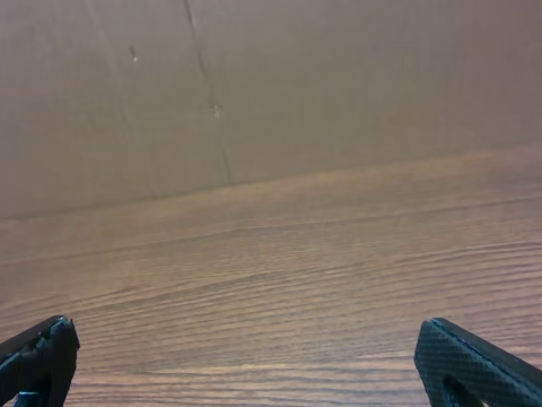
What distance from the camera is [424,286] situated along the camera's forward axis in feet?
1.17

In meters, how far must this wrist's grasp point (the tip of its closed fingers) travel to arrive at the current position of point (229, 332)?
0.26

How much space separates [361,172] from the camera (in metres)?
0.60

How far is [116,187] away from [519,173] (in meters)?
0.63

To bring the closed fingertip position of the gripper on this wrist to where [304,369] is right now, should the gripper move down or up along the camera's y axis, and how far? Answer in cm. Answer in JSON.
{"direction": "down", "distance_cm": 9.8}

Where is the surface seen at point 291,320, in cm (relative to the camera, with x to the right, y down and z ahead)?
(1.9, 10.9, 34.3)

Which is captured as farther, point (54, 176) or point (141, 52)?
point (54, 176)

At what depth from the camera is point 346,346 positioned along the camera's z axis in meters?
0.31

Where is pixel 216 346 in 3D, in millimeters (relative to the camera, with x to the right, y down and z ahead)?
(-50, 129, 329)

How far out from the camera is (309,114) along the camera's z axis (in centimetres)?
58.4

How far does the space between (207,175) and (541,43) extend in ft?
1.74

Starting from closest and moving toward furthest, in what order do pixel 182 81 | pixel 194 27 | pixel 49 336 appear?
pixel 49 336, pixel 194 27, pixel 182 81

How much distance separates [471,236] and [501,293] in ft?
0.29

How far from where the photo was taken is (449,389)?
0.280 feet

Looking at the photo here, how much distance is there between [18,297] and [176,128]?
0.33 meters

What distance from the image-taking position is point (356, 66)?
0.55 meters

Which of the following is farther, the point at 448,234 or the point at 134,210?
the point at 134,210

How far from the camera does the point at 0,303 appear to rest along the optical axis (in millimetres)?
442

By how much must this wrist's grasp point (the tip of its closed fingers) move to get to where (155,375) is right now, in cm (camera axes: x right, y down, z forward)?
(-9.4, 11.5, 21.5)

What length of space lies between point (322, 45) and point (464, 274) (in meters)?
0.36

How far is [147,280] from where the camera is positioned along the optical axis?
0.43 metres

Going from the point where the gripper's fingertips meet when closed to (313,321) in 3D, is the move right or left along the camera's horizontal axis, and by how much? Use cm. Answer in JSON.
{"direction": "right", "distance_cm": 4.5}

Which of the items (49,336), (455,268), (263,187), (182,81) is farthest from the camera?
(263,187)

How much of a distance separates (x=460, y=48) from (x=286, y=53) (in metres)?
0.25

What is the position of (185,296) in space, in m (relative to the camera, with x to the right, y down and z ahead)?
(-0.094, 0.102, 0.398)

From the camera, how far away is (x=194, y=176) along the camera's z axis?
2.098 ft

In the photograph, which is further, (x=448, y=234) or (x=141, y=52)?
(x=141, y=52)
